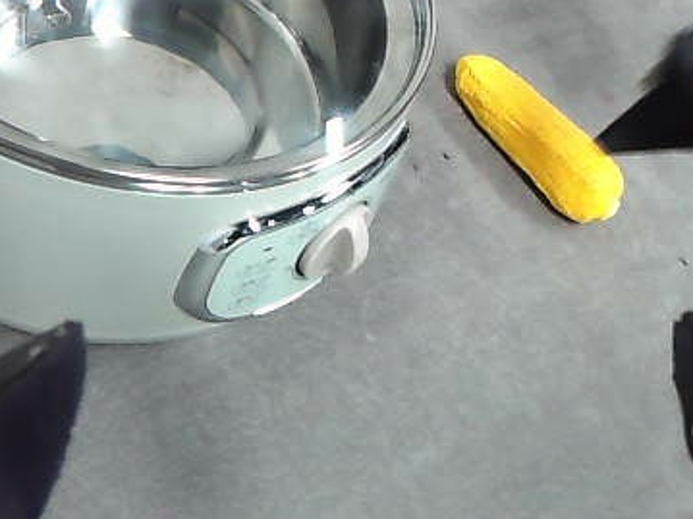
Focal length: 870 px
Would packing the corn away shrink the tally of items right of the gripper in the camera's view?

Yes

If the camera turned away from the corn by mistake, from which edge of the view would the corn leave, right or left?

Right

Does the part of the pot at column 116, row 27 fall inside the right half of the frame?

No

